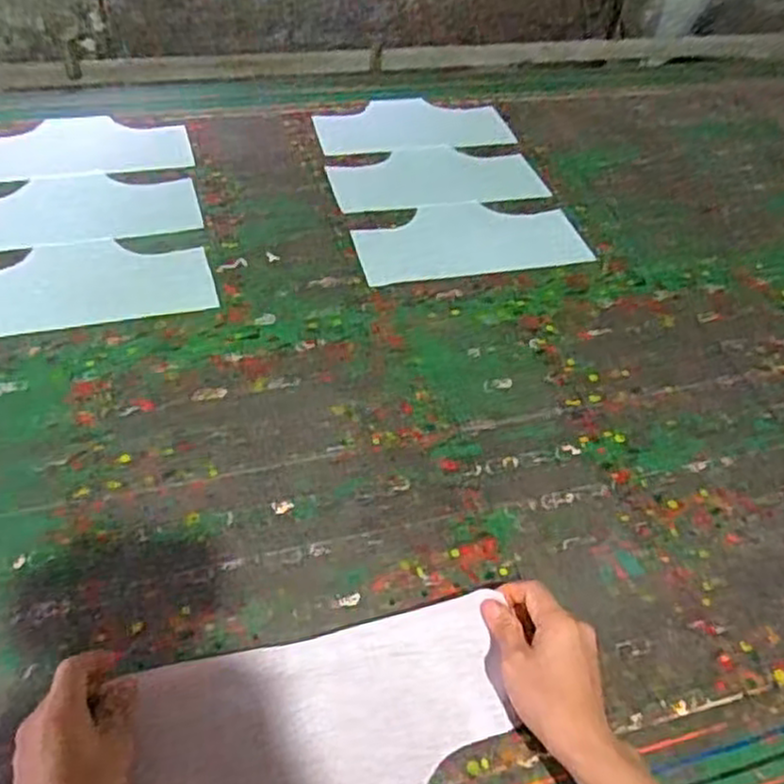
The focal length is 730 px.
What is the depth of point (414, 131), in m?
1.148
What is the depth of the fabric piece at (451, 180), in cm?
105.9
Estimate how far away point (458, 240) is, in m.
0.960
